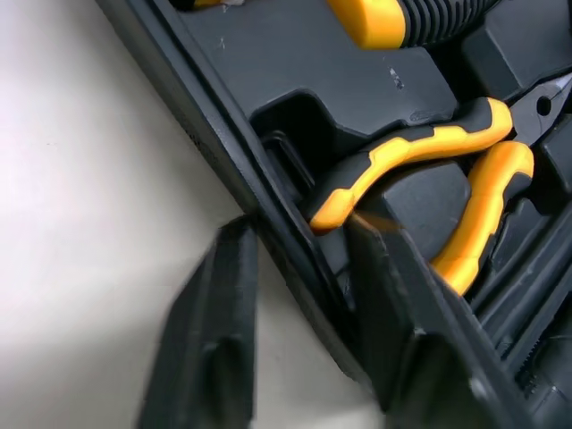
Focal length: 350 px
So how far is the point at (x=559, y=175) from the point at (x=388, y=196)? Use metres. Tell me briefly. It comes to 0.076 m.
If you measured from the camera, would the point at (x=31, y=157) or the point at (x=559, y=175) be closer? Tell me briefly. The closer one is the point at (x=31, y=157).
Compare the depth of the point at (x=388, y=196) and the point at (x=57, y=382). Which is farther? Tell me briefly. The point at (x=388, y=196) is deeper.
